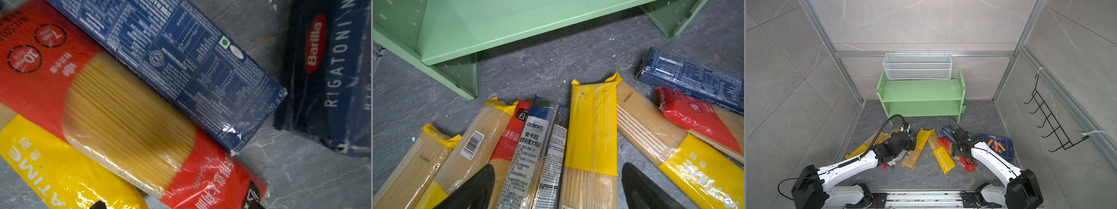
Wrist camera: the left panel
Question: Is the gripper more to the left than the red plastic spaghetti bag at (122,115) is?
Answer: No.

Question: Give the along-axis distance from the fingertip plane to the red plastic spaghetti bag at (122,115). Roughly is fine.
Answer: 0.06 meters.

